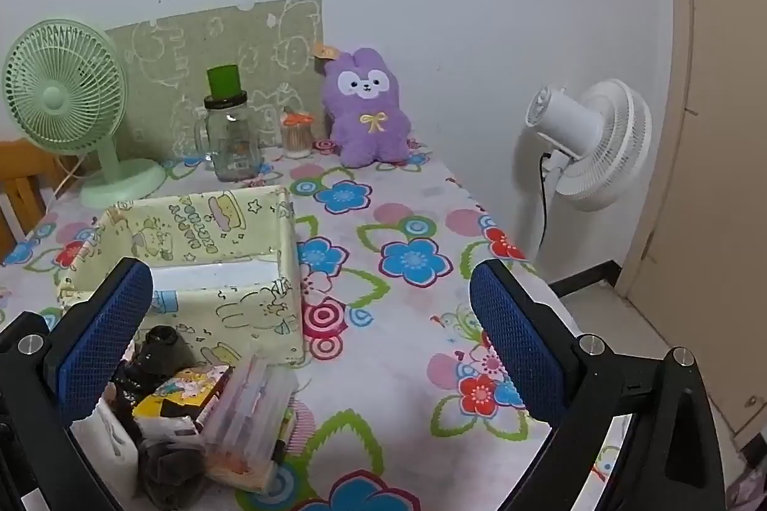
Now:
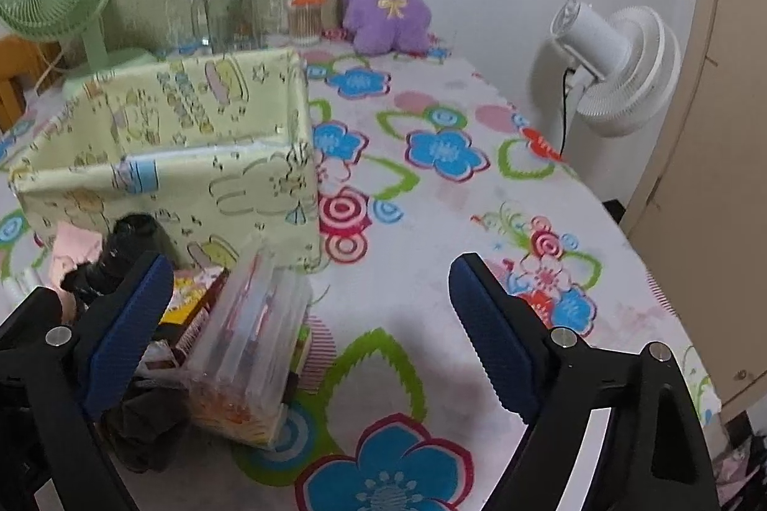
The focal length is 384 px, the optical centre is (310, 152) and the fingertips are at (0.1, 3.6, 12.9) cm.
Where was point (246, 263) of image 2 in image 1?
[245, 363]
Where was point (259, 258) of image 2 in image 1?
[255, 359]
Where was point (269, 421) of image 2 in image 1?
[262, 472]
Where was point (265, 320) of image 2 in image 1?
[259, 403]
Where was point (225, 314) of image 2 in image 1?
[229, 399]
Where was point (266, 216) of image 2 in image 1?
[259, 329]
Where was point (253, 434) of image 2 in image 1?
[251, 482]
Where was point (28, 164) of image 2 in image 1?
[71, 284]
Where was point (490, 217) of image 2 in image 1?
[447, 316]
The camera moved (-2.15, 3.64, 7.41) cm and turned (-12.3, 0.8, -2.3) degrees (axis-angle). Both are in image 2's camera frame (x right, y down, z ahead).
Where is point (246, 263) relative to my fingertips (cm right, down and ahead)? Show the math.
Match in image 1: (245, 363)
Lens distortion: too large to triangulate
Depth by eye ~ 21.0 cm
Right of the camera ~ -3.7 cm
Down from the camera ~ 6.3 cm
From the fingertips = (right, down, depth) - fingertips = (-3.7, 6.3, 21.0) - (0.1, 3.6, 12.9) = (-3.8, 2.7, 8.1) cm
Between the fingers? no
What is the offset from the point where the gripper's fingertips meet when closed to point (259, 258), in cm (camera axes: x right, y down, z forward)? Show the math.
Match in image 1: (255, 359)
Lens distortion: too large to triangulate
Depth by eye ~ 21.7 cm
Right of the camera ~ -3.0 cm
Down from the camera ~ 6.2 cm
From the fingertips = (right, down, depth) - fingertips = (-3.0, 6.2, 21.7) - (0.1, 3.6, 12.9) = (-3.1, 2.6, 8.8) cm
Between the fingers? no
